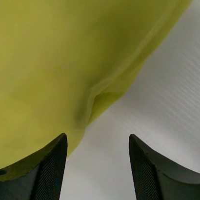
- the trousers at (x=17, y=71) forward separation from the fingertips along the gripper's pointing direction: 95 mm
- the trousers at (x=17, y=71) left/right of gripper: left
